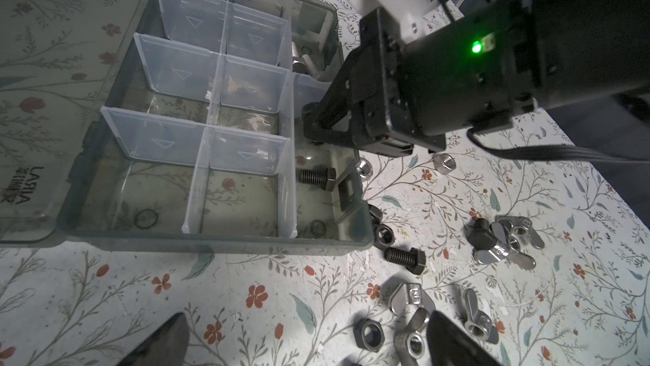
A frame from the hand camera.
To centre the grey-green organiser box near (125, 207) in view, should the wrist camera pan right or left?
Answer:
Left
From the camera's view, which side of the silver nut near (384, 236), left or right, is nearer to the gripper?
Answer:
Left
To look directly at the grey-green organiser box near (125, 207), should a person sharing the camera's viewpoint turn right or left?
Answer:
Left
From the wrist camera's view, if the gripper slides right, is it moving away from or toward the black nut near (368, 324)?
Answer:
Toward
